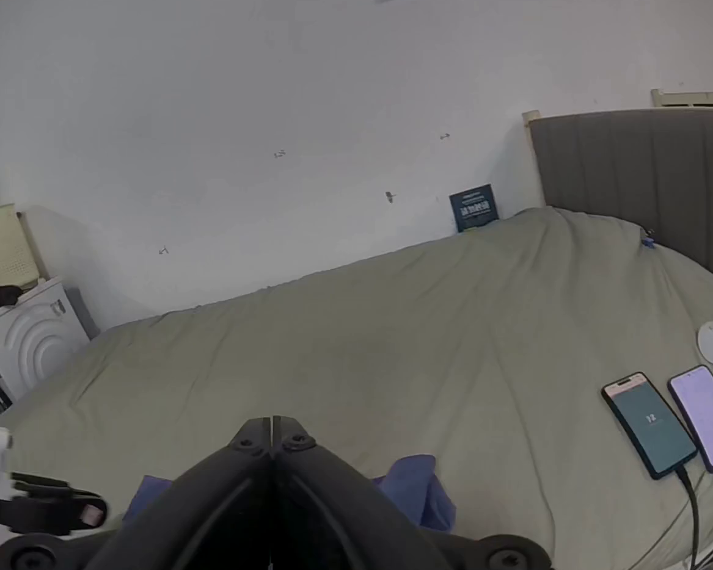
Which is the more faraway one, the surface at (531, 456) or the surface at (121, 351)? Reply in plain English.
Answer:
The surface at (121, 351) is further away.
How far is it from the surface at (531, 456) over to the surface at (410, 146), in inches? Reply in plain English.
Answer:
~44.2 inches
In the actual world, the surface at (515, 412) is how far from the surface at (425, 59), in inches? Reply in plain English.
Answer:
Approximately 47.5 inches.
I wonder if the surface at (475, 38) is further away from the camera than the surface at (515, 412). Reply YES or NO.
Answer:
YES
